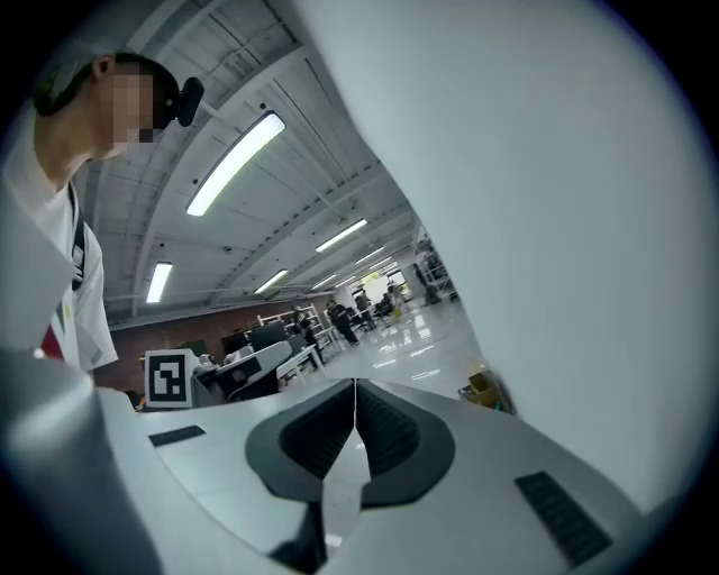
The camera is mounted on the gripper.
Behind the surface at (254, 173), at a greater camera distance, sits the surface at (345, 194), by 1.06 m.
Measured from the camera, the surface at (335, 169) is 2.25 m away.
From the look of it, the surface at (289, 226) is 3.05 m from the camera.
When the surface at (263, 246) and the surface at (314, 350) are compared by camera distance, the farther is the surface at (263, 246).
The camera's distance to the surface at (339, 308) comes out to 4.60 m.
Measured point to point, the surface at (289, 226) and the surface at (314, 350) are 2.37 m apart.
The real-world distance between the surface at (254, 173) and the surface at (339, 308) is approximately 3.61 m.
